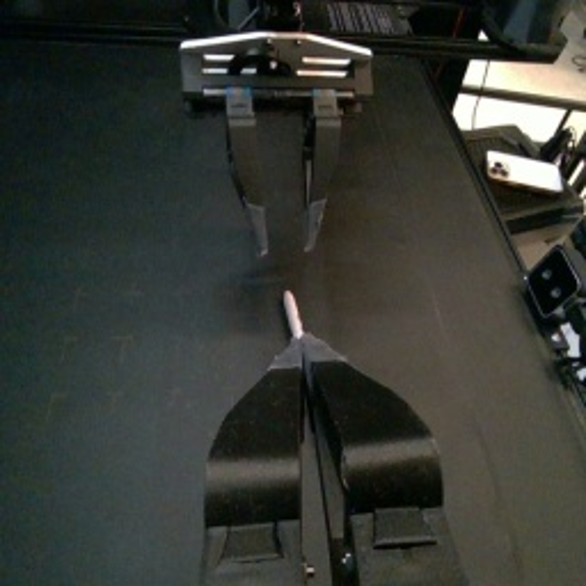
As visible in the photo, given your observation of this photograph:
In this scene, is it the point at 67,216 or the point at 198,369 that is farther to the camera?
the point at 67,216

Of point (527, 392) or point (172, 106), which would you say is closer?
point (527, 392)

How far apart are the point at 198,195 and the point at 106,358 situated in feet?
0.58

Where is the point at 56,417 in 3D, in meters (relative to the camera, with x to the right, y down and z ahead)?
(-0.193, 0.073, 0.289)

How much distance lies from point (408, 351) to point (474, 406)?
6.9 cm

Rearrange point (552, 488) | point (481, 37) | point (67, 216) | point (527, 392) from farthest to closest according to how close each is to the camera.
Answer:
point (481, 37) > point (67, 216) > point (527, 392) > point (552, 488)

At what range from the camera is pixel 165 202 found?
1.358 ft

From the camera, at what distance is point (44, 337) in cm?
32.1

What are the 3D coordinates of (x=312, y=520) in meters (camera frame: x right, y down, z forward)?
(0.015, 0.127, 0.272)

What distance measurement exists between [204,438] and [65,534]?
4.19 inches

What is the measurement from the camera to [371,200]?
0.45 m

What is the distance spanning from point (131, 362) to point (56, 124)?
306 millimetres

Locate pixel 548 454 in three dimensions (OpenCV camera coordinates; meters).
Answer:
(0.226, 0.104, 0.313)

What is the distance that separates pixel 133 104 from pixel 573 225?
2.935 ft

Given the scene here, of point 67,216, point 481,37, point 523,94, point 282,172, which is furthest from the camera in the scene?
point 523,94

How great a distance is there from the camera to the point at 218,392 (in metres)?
0.31

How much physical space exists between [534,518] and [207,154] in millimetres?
445

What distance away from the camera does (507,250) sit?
42.9cm

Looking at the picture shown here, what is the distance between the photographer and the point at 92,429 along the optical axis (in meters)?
0.29

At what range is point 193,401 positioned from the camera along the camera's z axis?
30.6 cm

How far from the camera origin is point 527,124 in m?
1.77

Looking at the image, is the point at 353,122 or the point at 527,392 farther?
the point at 353,122

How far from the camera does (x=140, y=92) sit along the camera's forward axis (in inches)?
20.23
